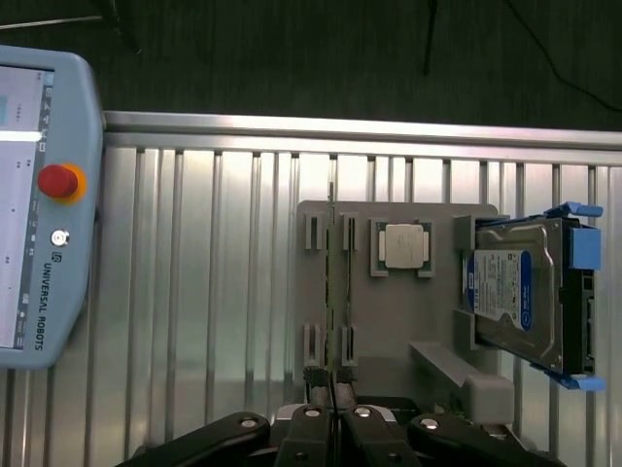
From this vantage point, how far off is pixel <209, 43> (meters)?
1.26 m
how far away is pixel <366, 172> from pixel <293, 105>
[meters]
0.95 m
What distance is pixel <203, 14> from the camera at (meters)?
1.27 m
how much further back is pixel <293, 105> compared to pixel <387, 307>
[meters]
0.88 m
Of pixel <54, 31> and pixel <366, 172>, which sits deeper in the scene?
pixel <54, 31>
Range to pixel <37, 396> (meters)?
0.38 m
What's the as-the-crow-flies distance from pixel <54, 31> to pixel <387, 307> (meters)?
1.44 m
